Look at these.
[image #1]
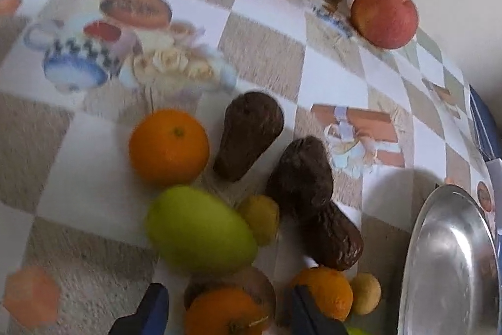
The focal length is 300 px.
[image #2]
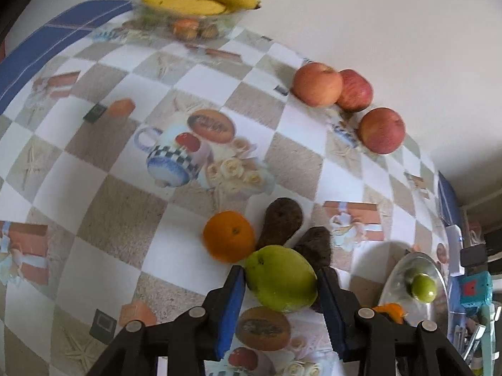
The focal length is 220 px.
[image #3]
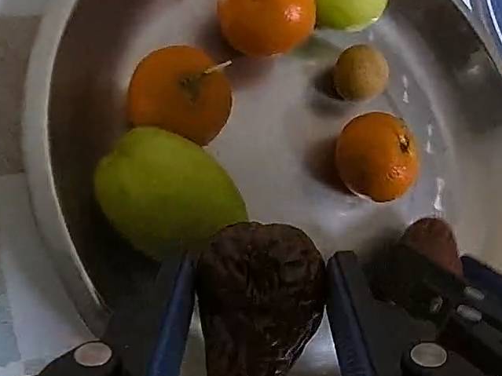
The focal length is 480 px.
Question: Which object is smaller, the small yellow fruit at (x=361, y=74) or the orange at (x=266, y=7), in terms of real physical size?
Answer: The small yellow fruit

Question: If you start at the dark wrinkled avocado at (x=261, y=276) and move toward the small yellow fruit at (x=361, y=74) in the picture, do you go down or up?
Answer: Up

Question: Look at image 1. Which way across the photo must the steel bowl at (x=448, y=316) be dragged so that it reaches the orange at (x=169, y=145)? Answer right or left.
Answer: Left

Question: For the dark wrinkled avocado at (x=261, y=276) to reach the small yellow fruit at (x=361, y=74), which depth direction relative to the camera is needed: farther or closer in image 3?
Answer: Farther

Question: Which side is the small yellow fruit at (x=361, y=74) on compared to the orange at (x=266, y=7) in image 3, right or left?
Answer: Right

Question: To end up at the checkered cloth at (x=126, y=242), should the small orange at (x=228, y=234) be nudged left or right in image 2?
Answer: Left

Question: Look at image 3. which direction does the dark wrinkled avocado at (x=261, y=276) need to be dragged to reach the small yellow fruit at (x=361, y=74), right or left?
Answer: Right

